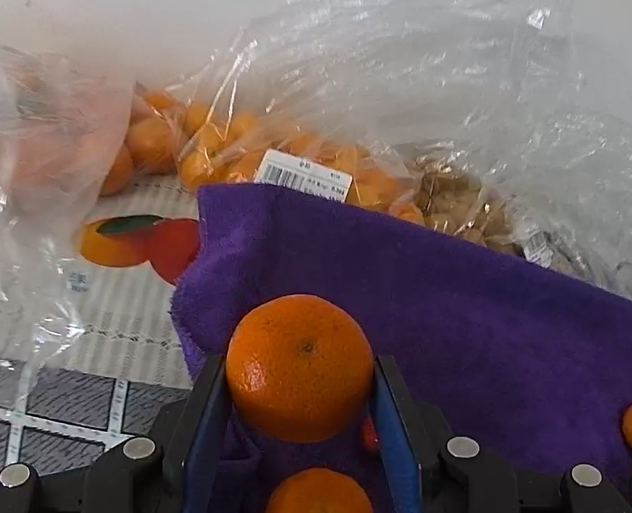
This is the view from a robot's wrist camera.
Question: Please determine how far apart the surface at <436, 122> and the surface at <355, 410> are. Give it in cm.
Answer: 25cm

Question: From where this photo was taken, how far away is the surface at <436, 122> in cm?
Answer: 29cm

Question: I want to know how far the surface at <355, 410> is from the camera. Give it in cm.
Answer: 10cm

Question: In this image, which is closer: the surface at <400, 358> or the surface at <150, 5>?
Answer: The surface at <400, 358>

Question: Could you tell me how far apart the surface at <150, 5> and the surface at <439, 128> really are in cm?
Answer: 23cm

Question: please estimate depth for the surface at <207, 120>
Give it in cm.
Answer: 25cm

